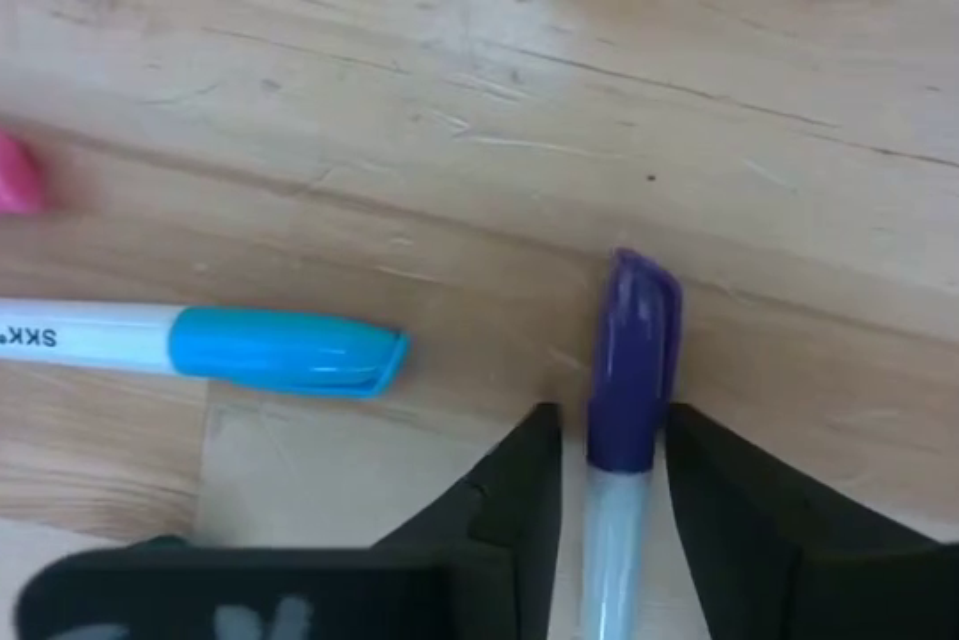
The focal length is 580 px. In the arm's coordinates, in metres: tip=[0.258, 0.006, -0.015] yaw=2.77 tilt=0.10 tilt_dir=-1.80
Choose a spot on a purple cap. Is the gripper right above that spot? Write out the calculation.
Purple cap: at (631, 347)
Spot straight below the gripper: (613, 422)
Error right in the picture ≈ 0.002 m
Error up in the picture ≈ 0.018 m
Picture right, in the arm's axes = (cos(yaw), sin(yaw)) = (cos(2.77), sin(2.77)) = (-0.932, 0.363)
Picture up, in the arm's axes = (-sin(yaw), cos(yaw)) = (-0.363, -0.932)
Move = error right × picture right + error up × picture up = 0.002 × (-0.932, 0.363) + 0.018 × (-0.363, -0.932) = (-0.008, -0.016) m
Target = tip + move = (0.258, 0.006) + (-0.008, -0.016) = (0.250, -0.010) m
Length of the move = √((-0.008)² + (-0.016)²) = 0.018 m
Lined up (within 0.02 m)? 0.018 < 0.02, so yes
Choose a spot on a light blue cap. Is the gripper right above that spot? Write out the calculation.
Light blue cap: at (279, 344)
Spot straight below the gripper: (613, 422)
Error right in the picture ≈ -0.058 m
Error up in the picture ≈ 0.018 m
Picture right, in the arm's axes = (cos(yaw), sin(yaw)) = (cos(2.77), sin(2.77)) = (-0.932, 0.363)
Picture up, in the arm's axes = (-sin(yaw), cos(yaw)) = (-0.363, -0.932)
Move = error right × picture right + error up × picture up = -0.058 × (-0.932, 0.363) + 0.018 × (-0.363, -0.932) = (0.048, -0.038) m
Target = tip + move = (0.258, 0.006) + (0.048, -0.038) = (0.306, -0.032) m
Length of the move = √(0.048² + (-0.038)²) = 0.061 m
Lined up (within 0.02 m)? 0.061 ≥ 0.02, so no
